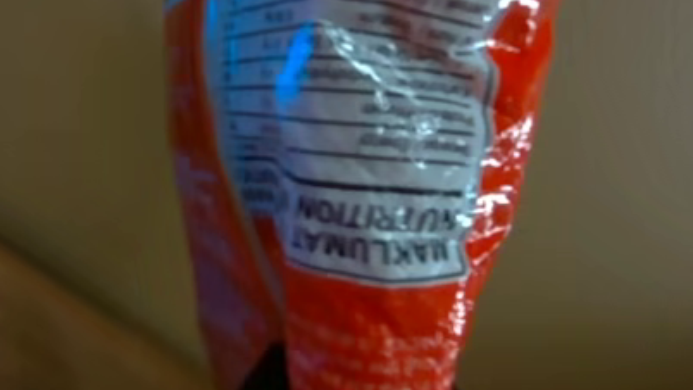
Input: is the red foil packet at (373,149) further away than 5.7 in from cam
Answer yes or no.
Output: no
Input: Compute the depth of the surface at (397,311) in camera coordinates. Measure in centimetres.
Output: 6.3 cm
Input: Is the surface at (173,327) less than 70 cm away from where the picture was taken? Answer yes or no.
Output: yes
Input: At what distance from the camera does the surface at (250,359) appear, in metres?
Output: 0.095 m
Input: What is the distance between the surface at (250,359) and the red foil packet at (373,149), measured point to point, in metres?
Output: 0.051 m
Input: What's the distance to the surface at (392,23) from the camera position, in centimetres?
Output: 6.1 cm
